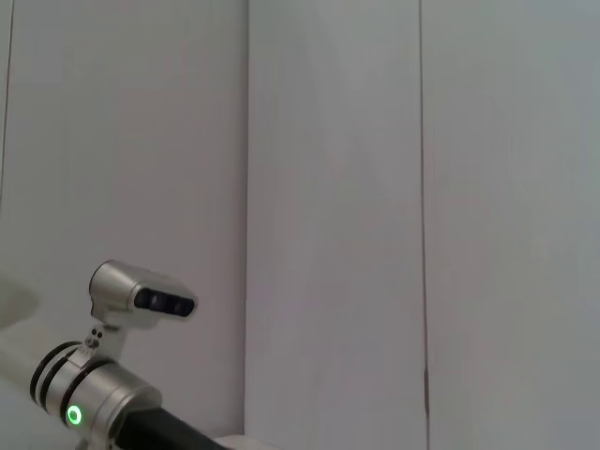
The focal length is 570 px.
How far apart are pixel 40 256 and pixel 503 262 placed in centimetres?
57.5

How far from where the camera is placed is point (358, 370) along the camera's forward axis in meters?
0.719

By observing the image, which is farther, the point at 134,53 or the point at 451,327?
the point at 134,53

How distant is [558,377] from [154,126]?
635mm

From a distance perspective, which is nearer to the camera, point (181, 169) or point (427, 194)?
point (427, 194)

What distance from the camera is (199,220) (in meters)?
0.887

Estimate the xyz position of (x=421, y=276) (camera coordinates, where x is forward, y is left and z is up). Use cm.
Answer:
(65.3, -13.2, -5.7)

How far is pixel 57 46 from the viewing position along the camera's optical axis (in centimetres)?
78.3

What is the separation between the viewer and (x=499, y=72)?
23.36 inches

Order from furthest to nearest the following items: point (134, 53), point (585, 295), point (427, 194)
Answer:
point (134, 53)
point (427, 194)
point (585, 295)

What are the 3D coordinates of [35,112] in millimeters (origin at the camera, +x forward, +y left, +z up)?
(762, 360, 152)

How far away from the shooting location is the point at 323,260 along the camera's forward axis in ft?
2.585

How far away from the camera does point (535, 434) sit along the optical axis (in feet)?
1.756

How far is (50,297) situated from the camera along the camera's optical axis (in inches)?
29.69

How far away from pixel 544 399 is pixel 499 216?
0.180 metres

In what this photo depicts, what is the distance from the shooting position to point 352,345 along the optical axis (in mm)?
732

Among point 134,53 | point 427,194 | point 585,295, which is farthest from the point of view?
point 134,53

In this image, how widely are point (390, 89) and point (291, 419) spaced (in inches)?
18.62

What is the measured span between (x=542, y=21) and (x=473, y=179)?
166 mm

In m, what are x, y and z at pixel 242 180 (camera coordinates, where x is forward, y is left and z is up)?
(0.940, 0.106, 0.077)

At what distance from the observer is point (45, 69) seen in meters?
0.772

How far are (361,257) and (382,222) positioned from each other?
0.182 feet
